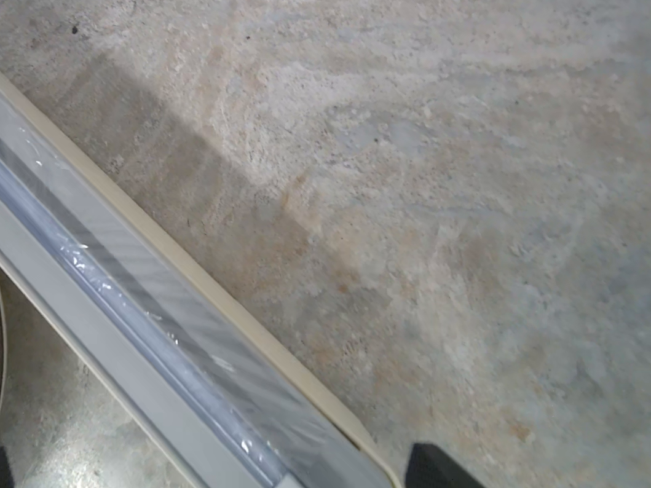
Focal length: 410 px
Estimate how far from the lens point 492,238 is. Use centimetres. No need to be exact.
Answer:
About 23 centimetres
Guess how far point 204,83 is from the lens. Use centimetres. No need to be exact.
Answer:
About 22 centimetres
From where this photo was taken, how far away is point 59,102 in centimetres? No need to be exact.
Answer:
About 21 centimetres
what is distance between point 176,401 and point 524,65
Use centimetres. No need to be exact.
Answer:
About 22 centimetres
